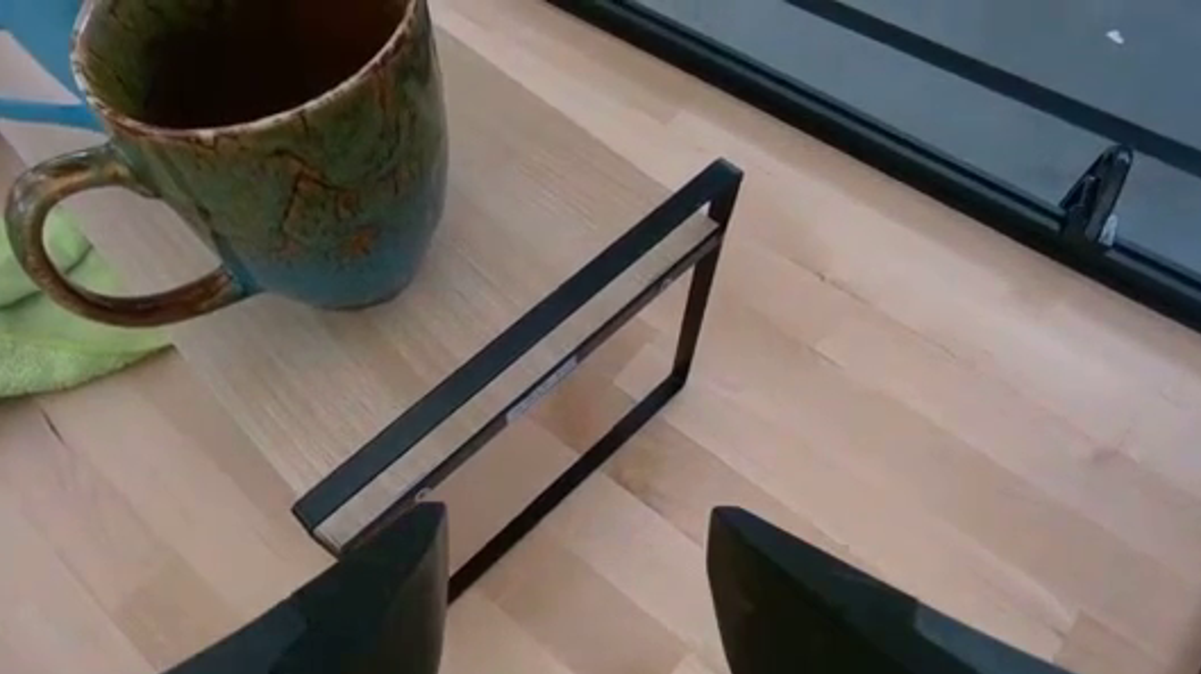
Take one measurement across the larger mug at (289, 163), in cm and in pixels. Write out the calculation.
Real size ≈ 11.7 cm
Endpoints: (39, 163), (446, 163)
Apparent size = 446 − 39 = 407 px
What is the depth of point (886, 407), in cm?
42.3
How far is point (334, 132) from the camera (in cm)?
19.5
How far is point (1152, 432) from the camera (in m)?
0.406
